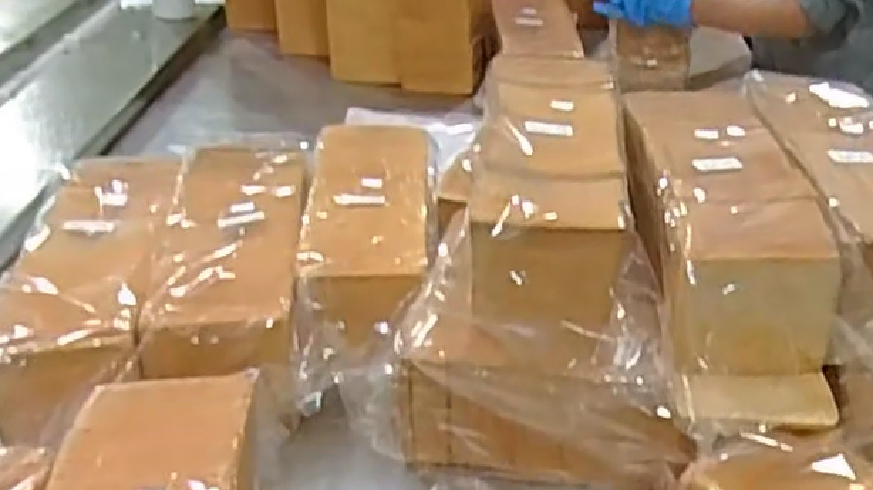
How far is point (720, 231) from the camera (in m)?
0.856
